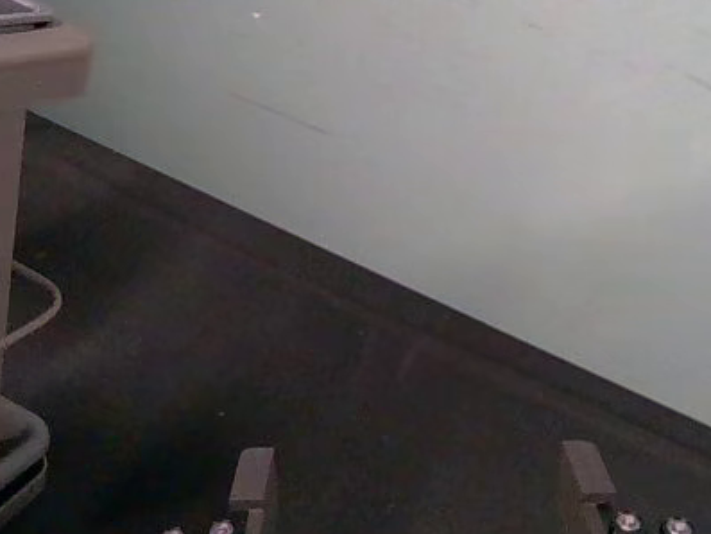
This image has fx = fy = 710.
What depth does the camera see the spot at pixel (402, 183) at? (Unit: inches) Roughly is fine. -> 29 inches from the camera.
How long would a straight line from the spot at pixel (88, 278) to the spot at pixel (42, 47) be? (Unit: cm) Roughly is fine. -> roughly 22 centimetres
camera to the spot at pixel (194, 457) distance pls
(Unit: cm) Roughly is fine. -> It's 28 centimetres away.
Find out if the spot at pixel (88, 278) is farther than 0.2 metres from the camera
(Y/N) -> Y
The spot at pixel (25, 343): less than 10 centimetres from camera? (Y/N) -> N
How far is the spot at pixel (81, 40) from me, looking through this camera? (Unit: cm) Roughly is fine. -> Somewhere near 16 centimetres.
